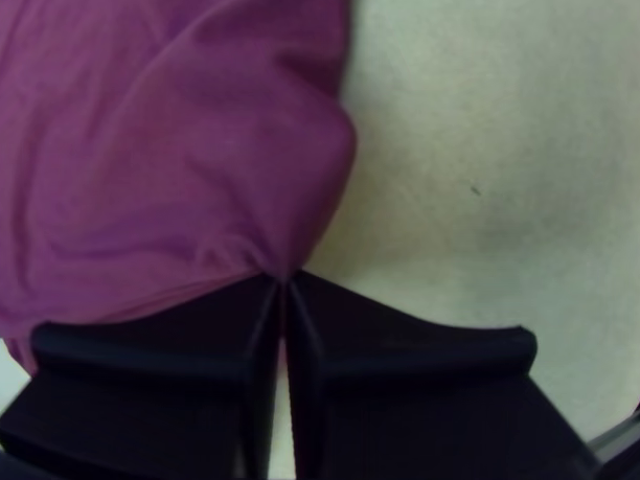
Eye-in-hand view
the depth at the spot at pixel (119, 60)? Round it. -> Approximately 11cm
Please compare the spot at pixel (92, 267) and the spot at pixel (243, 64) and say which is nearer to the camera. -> The spot at pixel (243, 64)
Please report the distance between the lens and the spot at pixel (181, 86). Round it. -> Approximately 10cm
